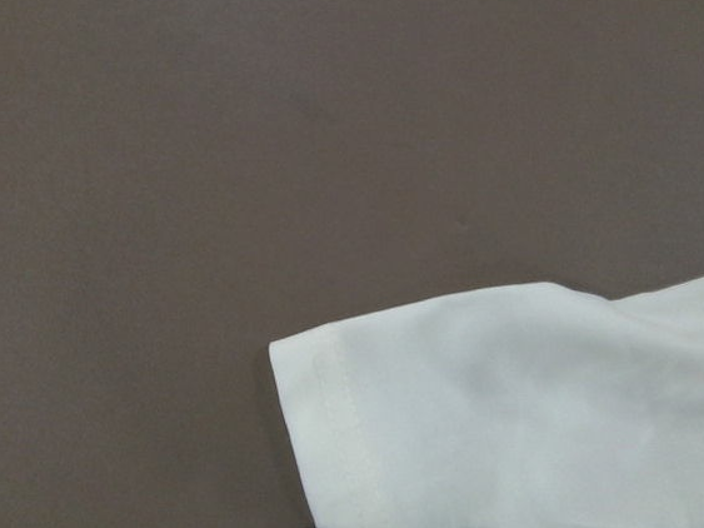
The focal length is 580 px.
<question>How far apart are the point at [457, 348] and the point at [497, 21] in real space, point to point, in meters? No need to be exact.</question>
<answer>about 0.11 meters</answer>
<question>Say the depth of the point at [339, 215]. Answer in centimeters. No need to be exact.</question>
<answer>about 17 centimeters</answer>
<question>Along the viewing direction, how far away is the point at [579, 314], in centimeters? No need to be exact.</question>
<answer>about 16 centimeters</answer>
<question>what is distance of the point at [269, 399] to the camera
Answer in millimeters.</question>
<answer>about 163 millimeters</answer>
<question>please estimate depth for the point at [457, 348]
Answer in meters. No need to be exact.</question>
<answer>about 0.16 meters</answer>
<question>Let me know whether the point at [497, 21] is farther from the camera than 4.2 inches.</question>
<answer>yes</answer>
